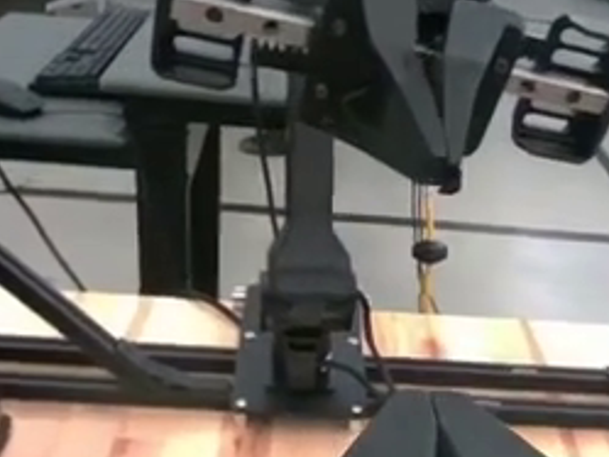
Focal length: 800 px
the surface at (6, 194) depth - 297.0 centimeters
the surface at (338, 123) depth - 29.3 centimeters
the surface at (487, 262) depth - 279.8 centimeters
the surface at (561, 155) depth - 33.7 centimeters
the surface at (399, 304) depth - 253.6 centimeters
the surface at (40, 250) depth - 266.8 centimeters
